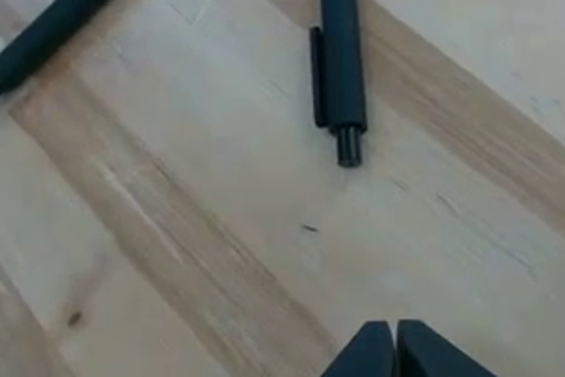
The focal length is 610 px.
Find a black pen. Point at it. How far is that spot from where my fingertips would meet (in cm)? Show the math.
Where the fingertips would meet: pixel (405, 353), depth: about 10.9 cm
Black pen: pixel (336, 53), depth: about 16.0 cm
Ahead = object depth - fingertip depth = 16.0 - 10.9 = 5.1 cm
Right of the fingertips: about -1.3 cm
Down from the fingertips: about -7.0 cm
Straight-line distance = sqrt(ahead^2 + right^2 + down^2) = sqrt(5.1^2 + (-1.3)^2 + (-7.0)^2) = 8.8 cm
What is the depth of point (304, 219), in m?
0.159
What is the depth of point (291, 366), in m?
0.151
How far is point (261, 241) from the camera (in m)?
0.161
